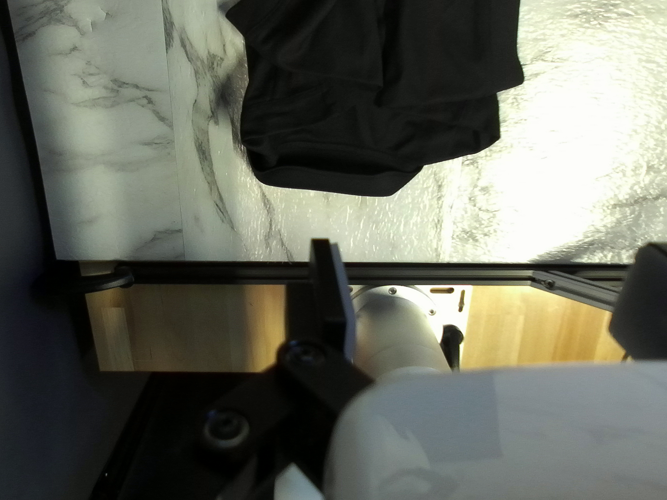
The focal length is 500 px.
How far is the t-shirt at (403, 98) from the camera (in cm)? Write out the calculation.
Real size ≈ 24.8 cm
Edge pixels: (244, 98), (496, 98)
Apparent size = 496 - 244 = 252 px
Distance from the camera = focal length · real size / apparent size = 500 · 24.8 / 252 = 49.2 cm
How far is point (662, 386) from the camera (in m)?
0.073
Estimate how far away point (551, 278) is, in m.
0.556
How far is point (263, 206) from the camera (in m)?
0.567
